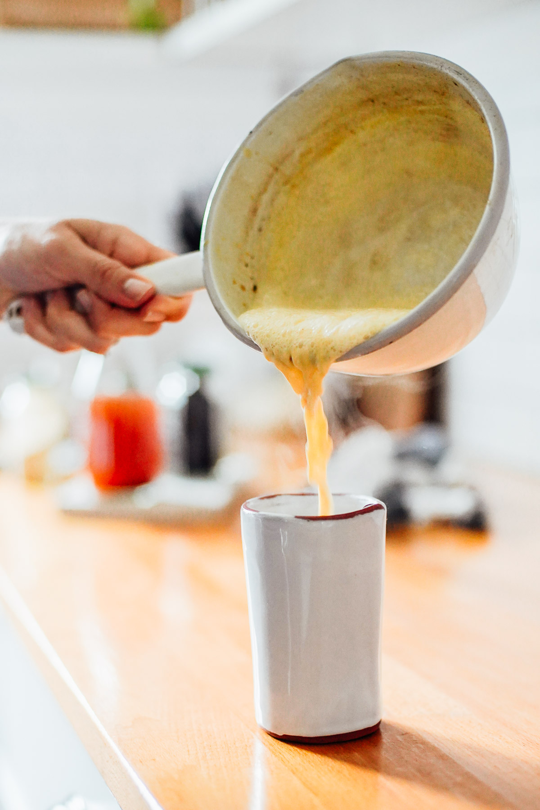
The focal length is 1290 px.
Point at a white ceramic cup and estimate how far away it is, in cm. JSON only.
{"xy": [314, 615], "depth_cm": 57.7}
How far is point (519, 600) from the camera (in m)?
0.75
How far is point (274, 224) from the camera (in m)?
0.68
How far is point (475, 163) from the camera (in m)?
0.61
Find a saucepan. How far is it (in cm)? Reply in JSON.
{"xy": [387, 178], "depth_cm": 66.3}
